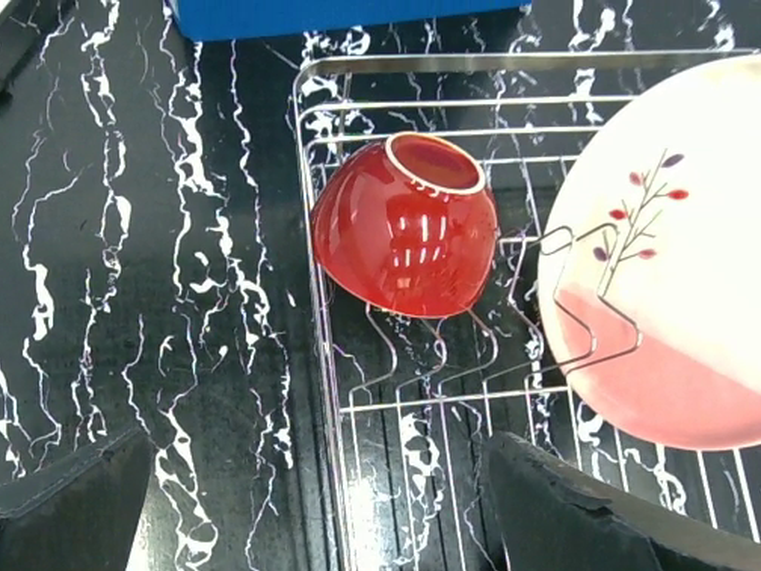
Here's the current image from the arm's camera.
The horizontal direction the rack at 419,391 must move in the image to reach the plate at 696,169 is right.
Sideways direction for the red bowl at 405,218 to reach alignment with the gripper, in image terms: left.
The rack at 419,391 is the target; the vertical direction the red bowl at 405,218 needs to travel in the image is down.
For the plate at 696,169 versus the rack at 419,391 in the camera frame, the vertical direction is up.
